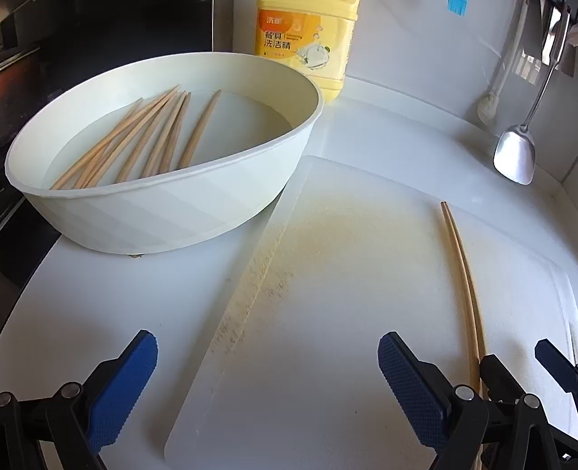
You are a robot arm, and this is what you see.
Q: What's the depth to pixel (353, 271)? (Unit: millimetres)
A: It's 182 mm away.
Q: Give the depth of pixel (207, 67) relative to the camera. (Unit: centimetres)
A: It's 30.2 cm away.
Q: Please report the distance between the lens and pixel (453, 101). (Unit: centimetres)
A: It's about 39.0 cm away.
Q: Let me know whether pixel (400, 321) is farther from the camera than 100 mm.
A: Yep
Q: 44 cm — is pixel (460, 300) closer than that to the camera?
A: Yep
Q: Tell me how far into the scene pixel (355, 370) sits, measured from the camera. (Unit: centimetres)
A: I'd estimate 13.8 cm.
